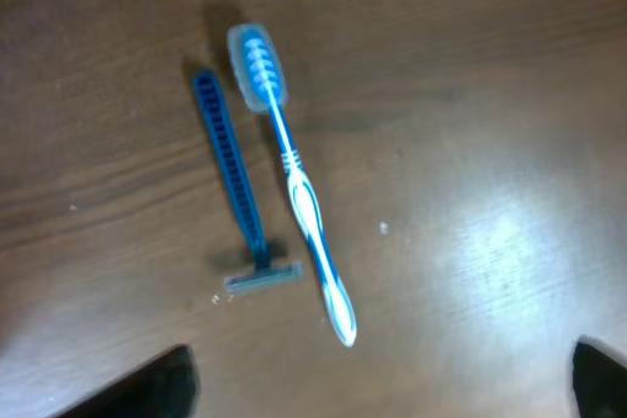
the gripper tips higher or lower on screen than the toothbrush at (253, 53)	lower
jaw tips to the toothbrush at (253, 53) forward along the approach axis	11.7 centimetres
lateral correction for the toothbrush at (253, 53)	left
